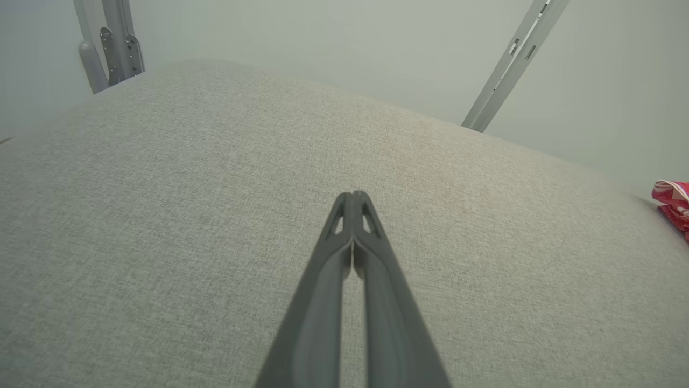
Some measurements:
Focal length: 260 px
Prompt: Depth check: is the surface at x=550, y=18 in front of the surface at x=109, y=338 from the camera's point of view? Reply YES or NO.
Response: NO

Prompt: So how far away from us is the surface at x=273, y=181 in this picture? Roughly is fine. Reply in plain English.
Response: Approximately 226 mm.

Prompt: I want the one farther from the camera, the surface at x=341, y=152 or the surface at x=361, y=55. Reply in plain English.
Response: The surface at x=361, y=55 is more distant.

Prompt: distance camera the surface at x=294, y=211
Roughly is fine. Reply in plain English.
Response: 208 mm from the camera.

Prompt: Looking at this photo, what's the depth of the surface at x=459, y=118? Roughly is fine. Reply in plain English.
Response: 761 mm from the camera.

Prompt: For the log: distance between the surface at x=459, y=118 and the surface at x=109, y=338? Roughly is fine. Reply in plain English.
Response: The distance is about 829 mm.

